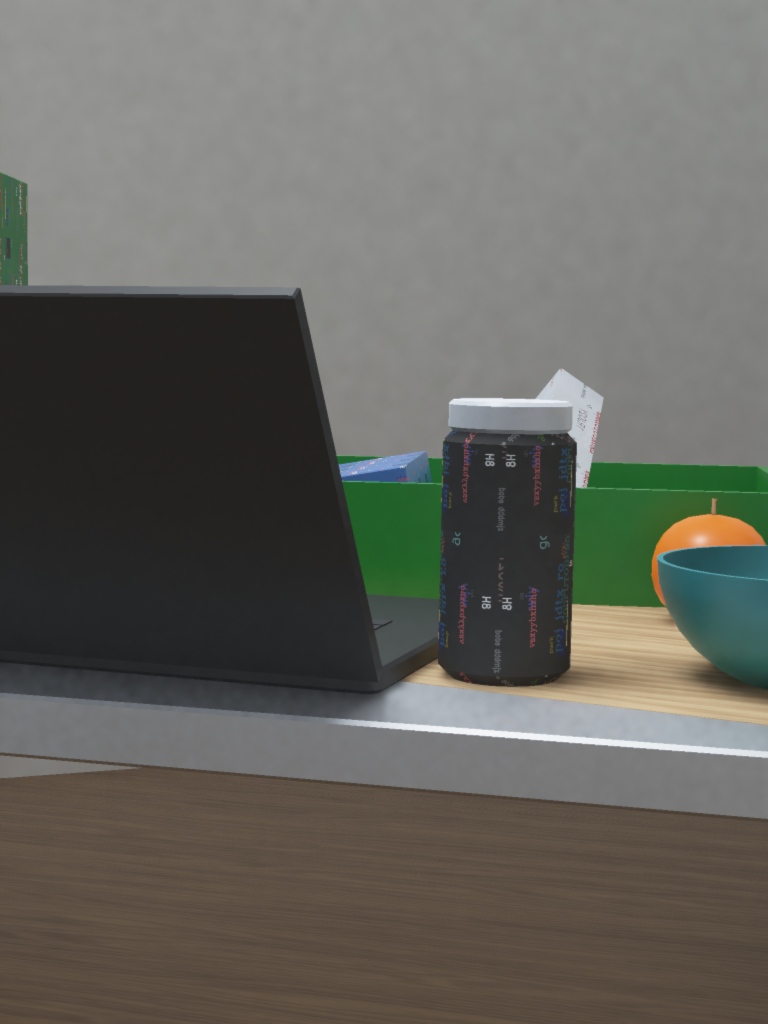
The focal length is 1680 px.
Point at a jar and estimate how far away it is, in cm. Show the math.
Location: (507, 542)
Edges: (504, 686), (510, 399)
Span in the image = √((510 − 504)² + (686 − 399)²) = 287 px
Physical span ≈ 13.8 cm
Depth = focal length × physical span ÷ span in the image = 1680 × 13.8 ÷ 287 = 80.8 cm
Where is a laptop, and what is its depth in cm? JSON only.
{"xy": [183, 495], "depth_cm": 74.2}
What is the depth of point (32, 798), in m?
3.706
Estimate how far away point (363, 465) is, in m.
1.219
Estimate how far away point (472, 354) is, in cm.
418.9
